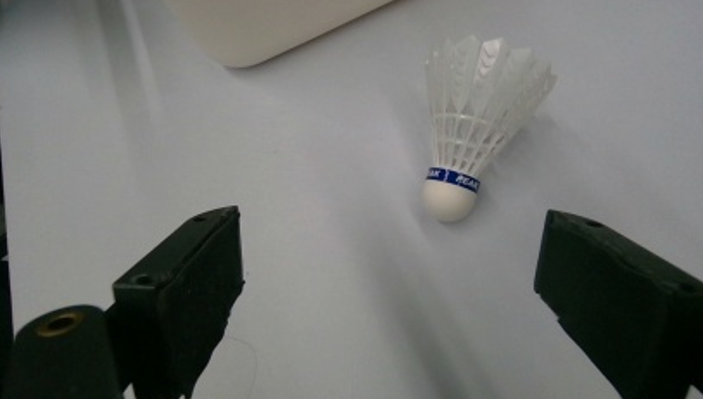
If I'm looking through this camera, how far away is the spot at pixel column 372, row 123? 8.7 inches.
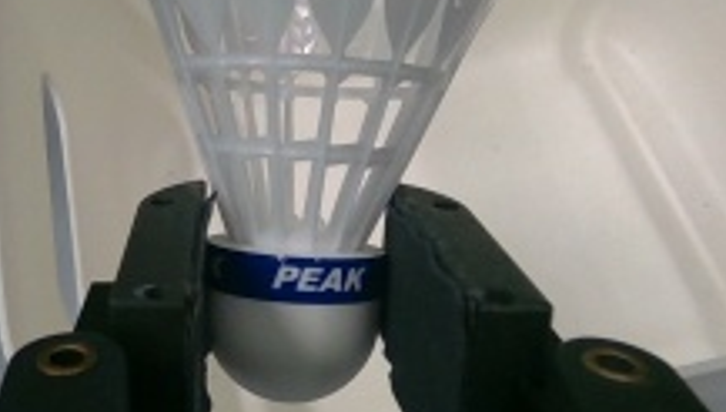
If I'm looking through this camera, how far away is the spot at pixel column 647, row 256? 12.2 inches.
